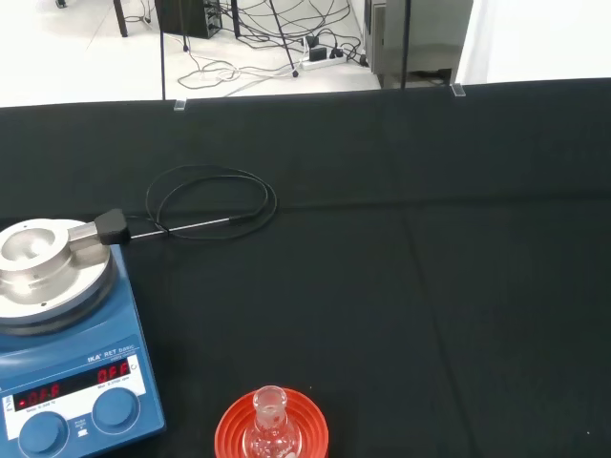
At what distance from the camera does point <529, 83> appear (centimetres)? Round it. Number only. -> 106
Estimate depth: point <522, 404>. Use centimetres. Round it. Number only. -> 56
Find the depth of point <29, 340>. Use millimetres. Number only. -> 555
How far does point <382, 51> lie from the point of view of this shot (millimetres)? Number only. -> 2323
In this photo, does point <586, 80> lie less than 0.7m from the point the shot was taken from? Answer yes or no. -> no
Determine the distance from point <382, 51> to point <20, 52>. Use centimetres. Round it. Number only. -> 178
